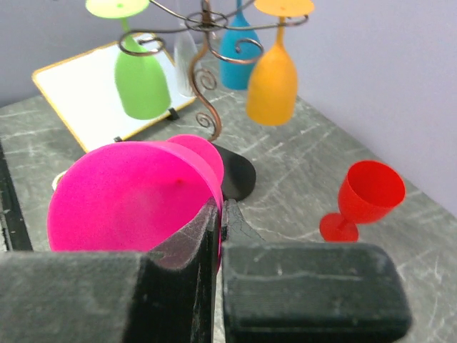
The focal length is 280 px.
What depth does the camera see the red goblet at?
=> 44.9 centimetres
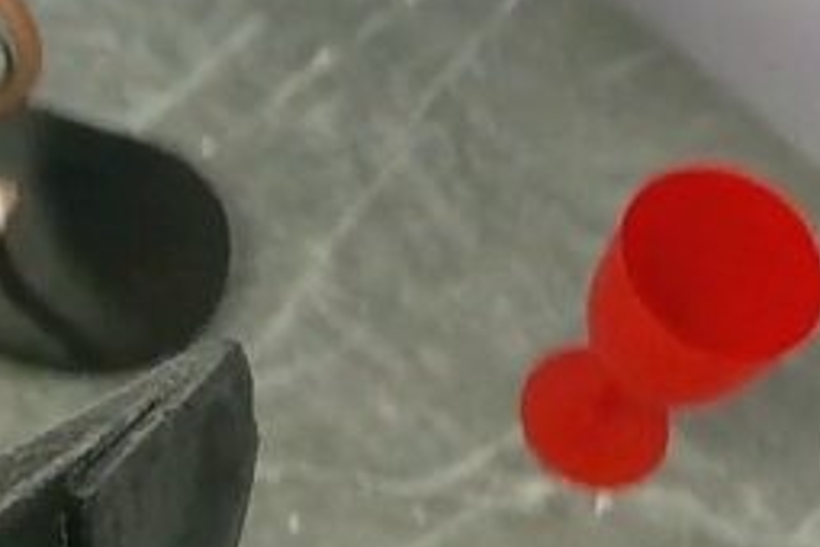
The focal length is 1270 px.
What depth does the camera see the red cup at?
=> 53.0 centimetres
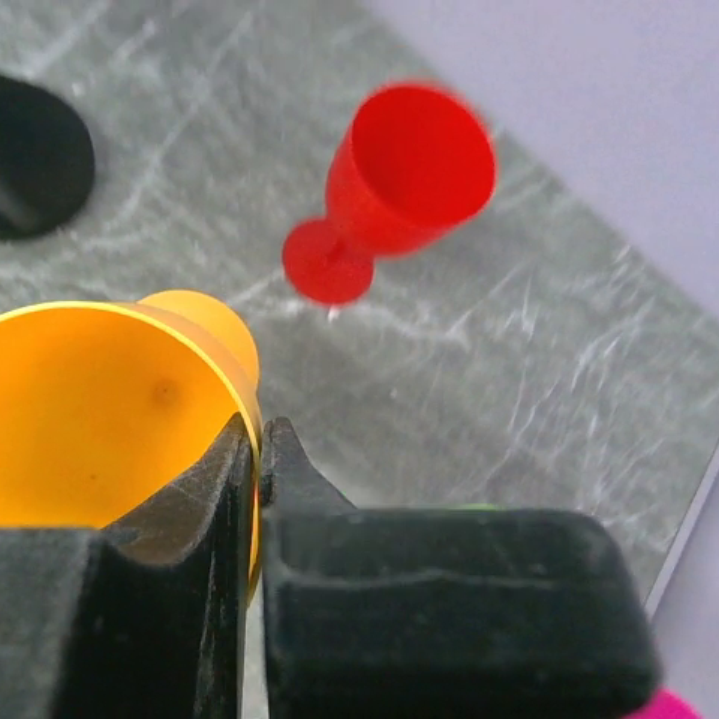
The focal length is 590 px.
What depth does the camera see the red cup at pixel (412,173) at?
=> 36.0 centimetres
